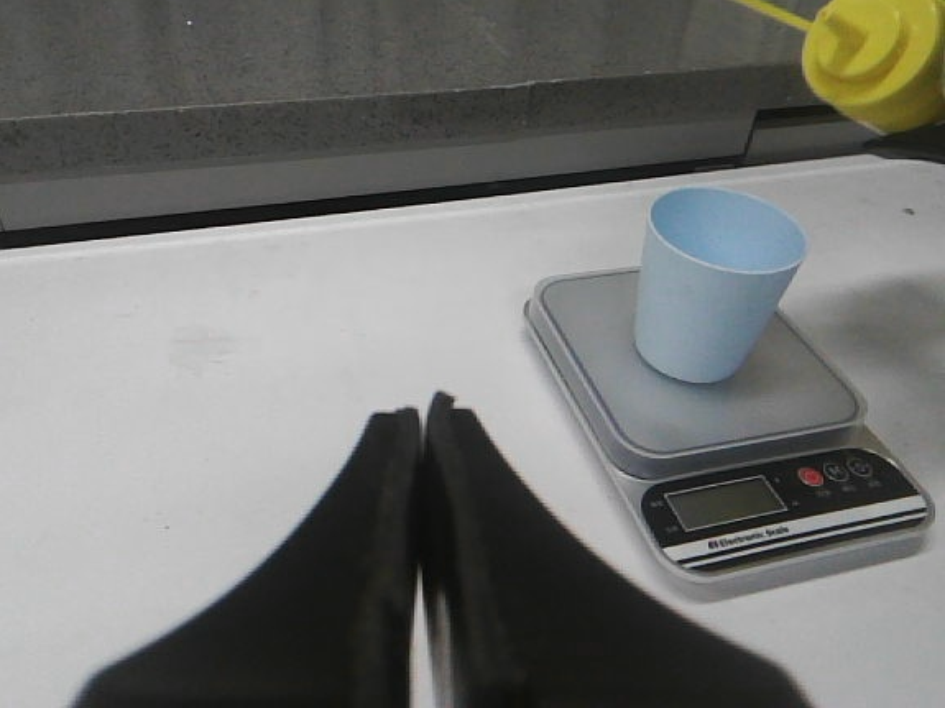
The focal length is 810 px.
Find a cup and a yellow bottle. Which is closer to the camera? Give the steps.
Cup: at (723, 252), depth ≈ 42.8 cm
Yellow bottle: at (873, 46), depth ≈ 35.4 cm
Depths: 35.4 < 42.8
Answer: yellow bottle
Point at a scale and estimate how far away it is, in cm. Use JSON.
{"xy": [753, 473], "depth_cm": 39.9}
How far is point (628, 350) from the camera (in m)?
0.442
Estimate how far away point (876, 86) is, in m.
0.359
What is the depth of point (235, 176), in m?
0.564
